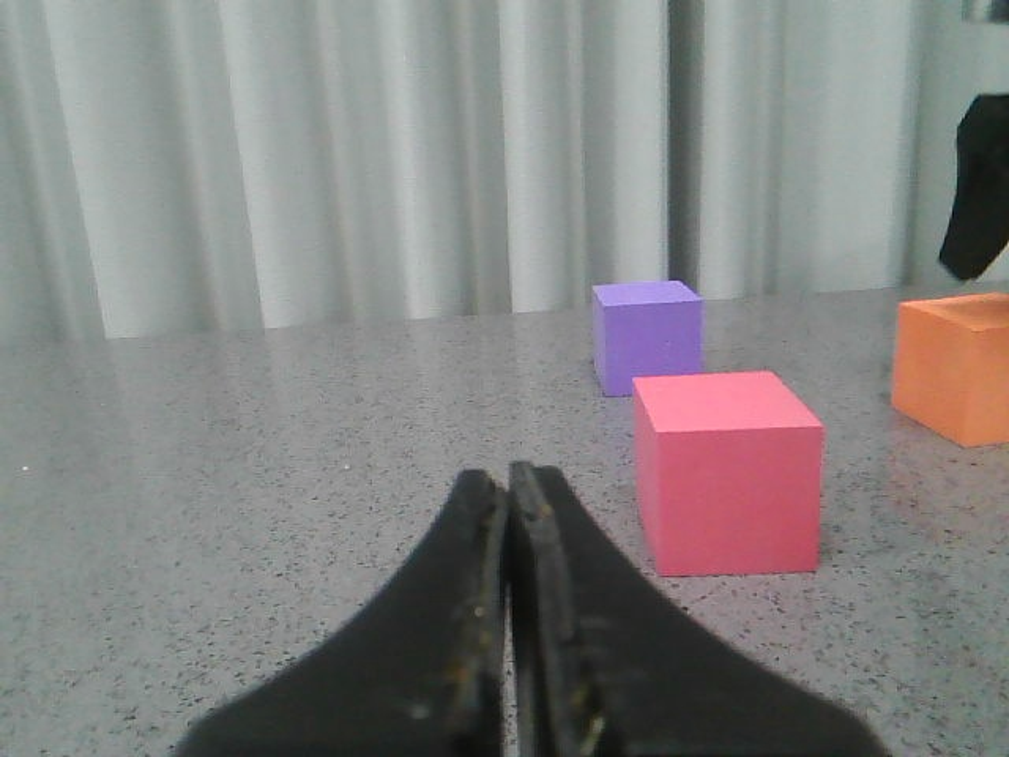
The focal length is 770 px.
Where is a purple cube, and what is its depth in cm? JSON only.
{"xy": [647, 322], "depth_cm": 47.8}
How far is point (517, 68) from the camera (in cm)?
65.4
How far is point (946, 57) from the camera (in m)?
0.69
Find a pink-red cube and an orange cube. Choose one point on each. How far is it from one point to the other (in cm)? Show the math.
Pink-red cube: at (727, 442), depth ≈ 28.0 cm
Orange cube: at (951, 355), depth ≈ 39.1 cm
Offset in the image plane ≈ 14.6 cm
Depth offset = 39.1 - 28.0 = 11.1 cm
Total distance = √(offset in the image plane² + depth offset²) = √(14.6² + 11.1²) = 18.3 cm
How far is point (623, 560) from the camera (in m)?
0.09
